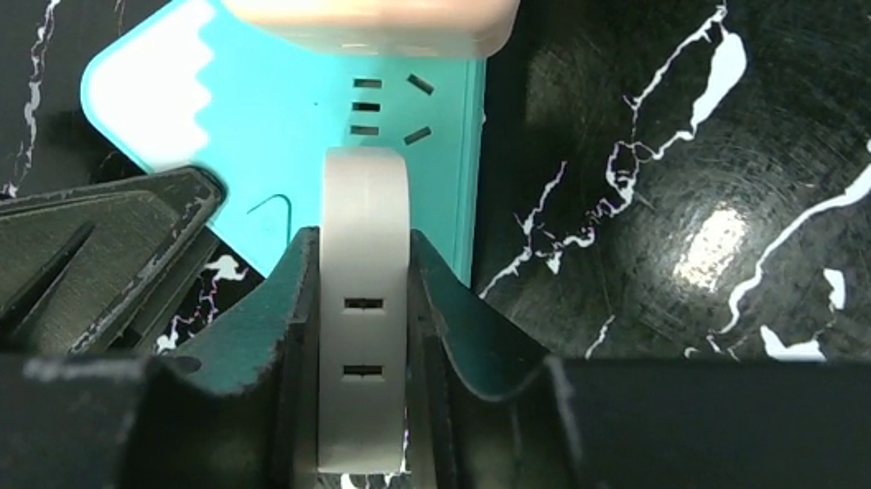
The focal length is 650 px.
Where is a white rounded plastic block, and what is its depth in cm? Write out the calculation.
Position in the image: (363, 254)
Edge pixels: (362, 473), (365, 149)
Size in pixels = √((365 - 362)² + (473 - 149)²) = 324 px
Real size ≈ 6.1 cm
Distance = focal length · real size / size in pixels = 650 · 6.1 / 324 = 12.2 cm
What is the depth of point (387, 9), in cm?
11.0
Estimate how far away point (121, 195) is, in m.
0.178
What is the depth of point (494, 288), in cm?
20.6
